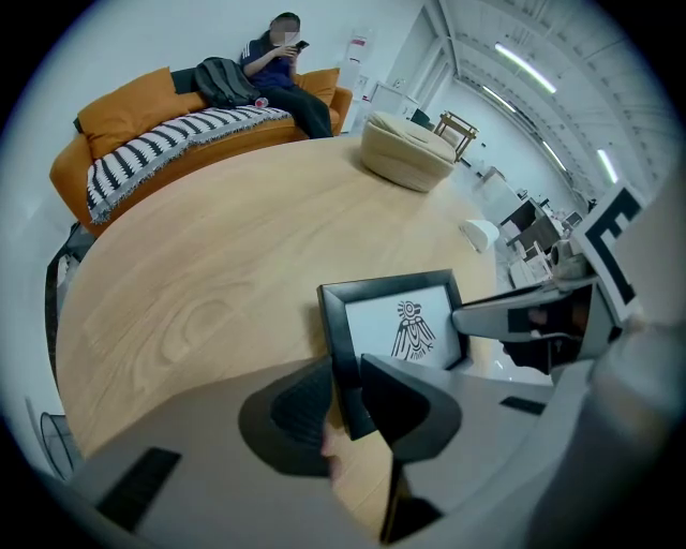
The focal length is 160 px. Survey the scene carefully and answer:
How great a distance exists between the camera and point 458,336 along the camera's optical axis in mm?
138

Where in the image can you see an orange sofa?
[162,119]

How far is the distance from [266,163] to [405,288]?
10.38 inches

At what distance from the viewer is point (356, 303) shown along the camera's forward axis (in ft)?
0.404

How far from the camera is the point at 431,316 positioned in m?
0.138

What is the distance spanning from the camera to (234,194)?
16.2 cm

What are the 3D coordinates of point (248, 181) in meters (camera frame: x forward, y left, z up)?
(0.178, 0.126, 0.125)

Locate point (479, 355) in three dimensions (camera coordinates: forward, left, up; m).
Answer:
(0.165, -0.180, -0.105)

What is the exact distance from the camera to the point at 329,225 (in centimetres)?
18.2

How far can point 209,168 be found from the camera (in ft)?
0.559

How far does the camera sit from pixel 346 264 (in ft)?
0.538

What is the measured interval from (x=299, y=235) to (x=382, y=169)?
22.6cm

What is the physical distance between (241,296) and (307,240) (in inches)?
3.25

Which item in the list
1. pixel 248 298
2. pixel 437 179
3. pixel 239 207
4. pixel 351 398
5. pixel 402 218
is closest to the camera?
pixel 351 398

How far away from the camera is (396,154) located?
242mm

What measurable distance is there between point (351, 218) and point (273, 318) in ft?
0.487

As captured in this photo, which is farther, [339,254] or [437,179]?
[437,179]

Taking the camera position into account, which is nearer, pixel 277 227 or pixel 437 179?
pixel 277 227
